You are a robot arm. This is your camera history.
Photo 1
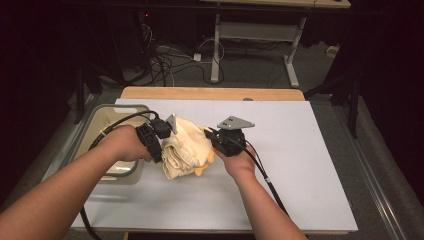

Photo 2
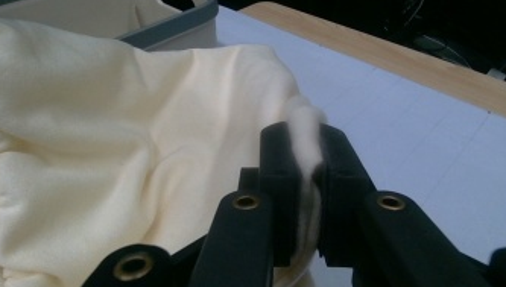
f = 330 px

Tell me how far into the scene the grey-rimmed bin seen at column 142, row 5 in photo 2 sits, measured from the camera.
0.417 metres
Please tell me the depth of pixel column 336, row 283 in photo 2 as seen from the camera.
0.195 metres
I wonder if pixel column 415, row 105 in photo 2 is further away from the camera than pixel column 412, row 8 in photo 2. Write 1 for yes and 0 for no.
0
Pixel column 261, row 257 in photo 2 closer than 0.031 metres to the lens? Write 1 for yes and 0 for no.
0
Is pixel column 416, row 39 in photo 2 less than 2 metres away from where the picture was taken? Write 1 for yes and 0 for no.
1
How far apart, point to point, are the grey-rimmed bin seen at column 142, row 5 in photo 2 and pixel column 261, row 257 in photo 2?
0.430 metres
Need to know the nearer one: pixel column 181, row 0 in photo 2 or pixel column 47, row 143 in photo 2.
pixel column 47, row 143 in photo 2
